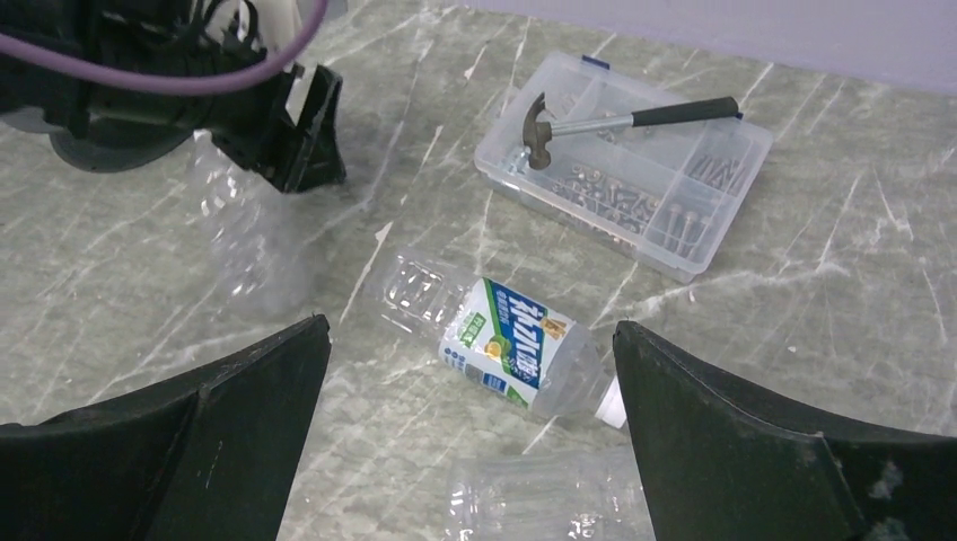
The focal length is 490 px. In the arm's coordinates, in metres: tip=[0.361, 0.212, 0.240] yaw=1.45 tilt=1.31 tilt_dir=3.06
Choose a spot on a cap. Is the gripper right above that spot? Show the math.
Cap: at (609, 411)
Going straight down, the gripper lands at: (525, 428)
Error right in the image ≈ 0.058 m
Error up in the image ≈ 0.004 m
Image right, in the arm's axes = (cos(yaw), sin(yaw)) = (cos(1.45), sin(1.45)) = (0.121, 0.993)
Image up, in the arm's axes = (-sin(yaw), cos(yaw)) = (-0.993, 0.121)
Move = error right × image right + error up × image up = 0.058 × (0.121, 0.993) + 0.004 × (-0.993, 0.121) = (0.003, 0.058) m
Goal = tip + move = (0.361, 0.212) + (0.003, 0.058) = (0.364, 0.270) m
Length of the move = √(0.003² + 0.058²) = 0.058 m
Lined up (within 0.02 m)? 0.058 ≥ 0.02, so no
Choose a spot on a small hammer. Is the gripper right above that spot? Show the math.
Small hammer: at (719, 107)
Going straight down, the gripper lands at: (525, 428)
Error right in the image ≈ 0.162 m
Error up in the image ≈ 0.229 m
Image right, in the arm's axes = (cos(yaw), sin(yaw)) = (cos(1.45), sin(1.45)) = (0.121, 0.993)
Image up, in the arm's axes = (-sin(yaw), cos(yaw)) = (-0.993, 0.121)
Move = error right × image right + error up × image up = 0.162 × (0.121, 0.993) + 0.229 × (-0.993, 0.121) = (-0.208, 0.189) m
Goal = tip + move = (0.361, 0.212) + (-0.208, 0.189) = (0.153, 0.401) m
Length of the move = √((-0.208)² + 0.189²) = 0.281 m
Lined up (within 0.02 m)? 0.281 ≥ 0.02, so no
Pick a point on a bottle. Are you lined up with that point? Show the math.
Bottle: at (512, 344)
Going straight down, the gripper lands at: (525, 428)
Error right in the image ≈ -0.002 m
Error up in the image ≈ 0.043 m
Image right, in the arm's axes = (cos(yaw), sin(yaw)) = (cos(1.45), sin(1.45)) = (0.121, 0.993)
Image up, in the arm's axes = (-sin(yaw), cos(yaw)) = (-0.993, 0.121)
Move = error right × image right + error up × image up = -0.002 × (0.121, 0.993) + 0.043 × (-0.993, 0.121) = (-0.043, 0.003) m
Goal = tip + move = (0.361, 0.212) + (-0.043, 0.003) = (0.318, 0.215) m
Length of the move = √((-0.043)² + 0.003²) = 0.043 m
Lined up (within 0.02 m)? 0.043 ≥ 0.02, so no
